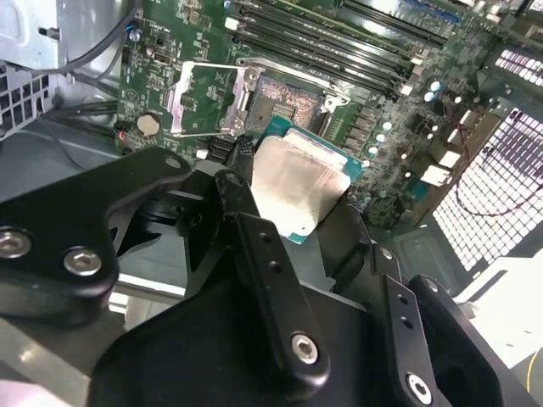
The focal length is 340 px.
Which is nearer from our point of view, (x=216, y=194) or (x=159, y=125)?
(x=216, y=194)

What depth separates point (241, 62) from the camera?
0.279m

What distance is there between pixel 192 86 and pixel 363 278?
0.242 meters

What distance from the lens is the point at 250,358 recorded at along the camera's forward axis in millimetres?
63

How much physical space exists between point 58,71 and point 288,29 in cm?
16.6

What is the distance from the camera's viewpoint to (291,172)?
0.142 meters

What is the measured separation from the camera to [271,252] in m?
0.082

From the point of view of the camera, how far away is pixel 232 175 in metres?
0.116

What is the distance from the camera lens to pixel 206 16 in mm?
260

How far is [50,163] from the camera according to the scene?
0.288m

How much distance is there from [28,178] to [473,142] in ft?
1.219

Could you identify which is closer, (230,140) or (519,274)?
(519,274)

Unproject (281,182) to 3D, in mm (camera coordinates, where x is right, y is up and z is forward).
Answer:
(5, 8, 144)

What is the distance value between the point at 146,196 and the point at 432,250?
272 millimetres

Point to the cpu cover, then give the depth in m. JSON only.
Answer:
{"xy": [204, 98], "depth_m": 0.298}

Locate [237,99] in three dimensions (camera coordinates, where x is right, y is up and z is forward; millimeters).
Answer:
(-27, 88, 288)

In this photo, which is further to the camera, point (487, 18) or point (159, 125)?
point (159, 125)

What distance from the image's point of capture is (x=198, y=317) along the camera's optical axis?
0.216 feet
